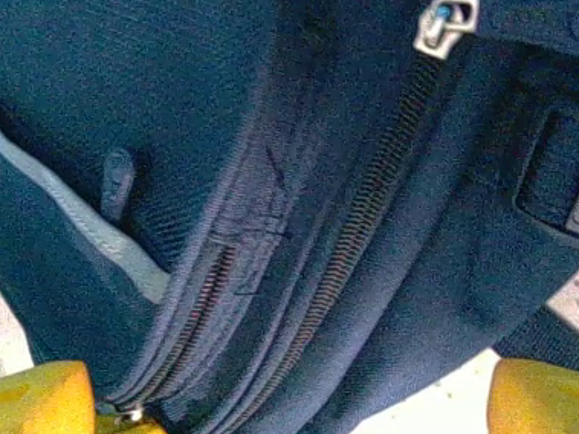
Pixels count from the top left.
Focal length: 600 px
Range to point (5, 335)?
Approximately 58.3cm.
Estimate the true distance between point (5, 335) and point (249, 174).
Approximately 52.6cm.
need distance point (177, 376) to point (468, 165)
Approximately 10.0cm.
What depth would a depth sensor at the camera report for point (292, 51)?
Approximately 14.1cm.
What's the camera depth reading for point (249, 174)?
Approximately 14.6cm.
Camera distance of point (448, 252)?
Approximately 16.1cm.
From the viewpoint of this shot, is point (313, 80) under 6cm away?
No.
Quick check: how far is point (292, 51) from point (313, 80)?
Approximately 1.0cm.
